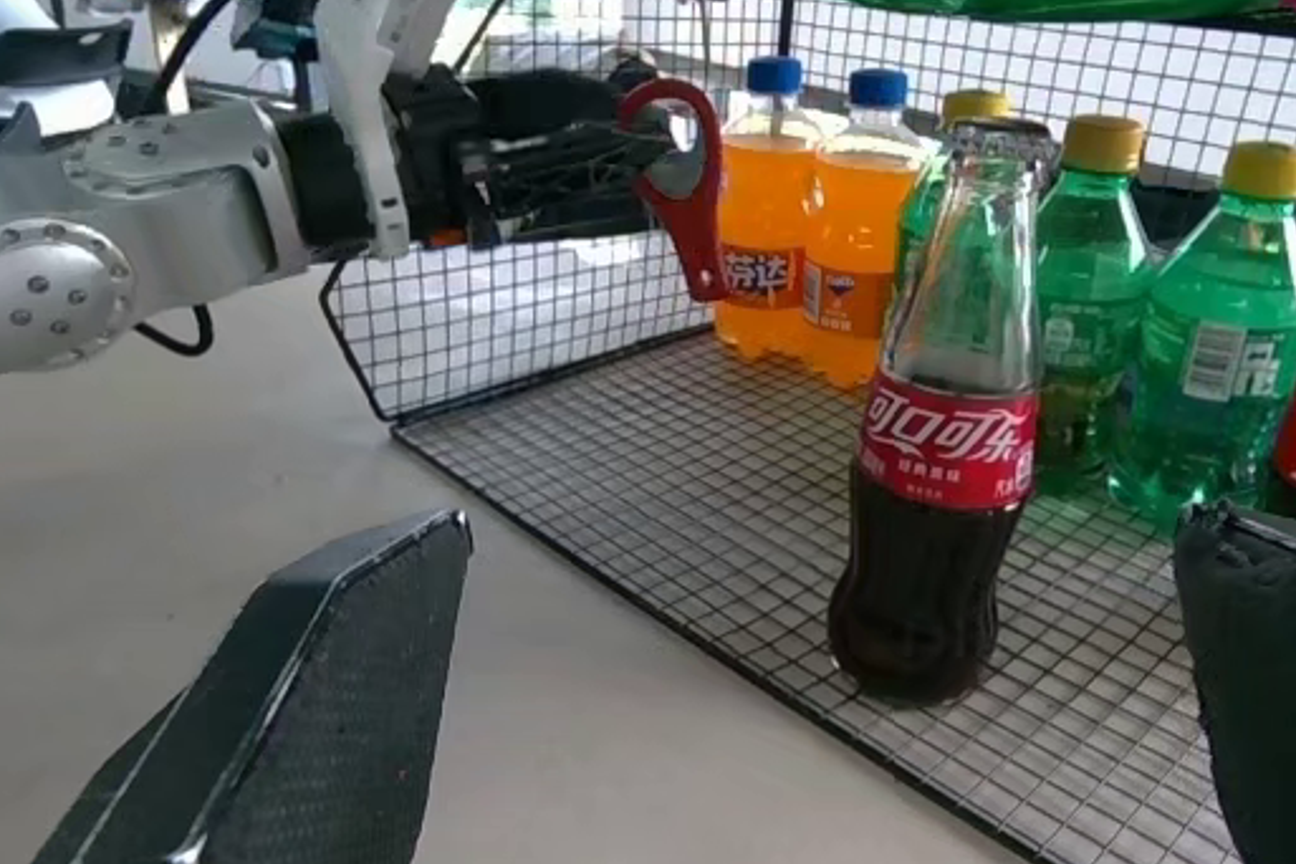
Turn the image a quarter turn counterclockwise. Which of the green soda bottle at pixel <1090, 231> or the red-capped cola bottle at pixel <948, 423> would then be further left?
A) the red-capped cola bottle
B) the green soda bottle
B

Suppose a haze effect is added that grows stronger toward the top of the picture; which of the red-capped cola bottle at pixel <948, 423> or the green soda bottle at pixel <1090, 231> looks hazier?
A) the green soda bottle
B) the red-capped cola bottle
A

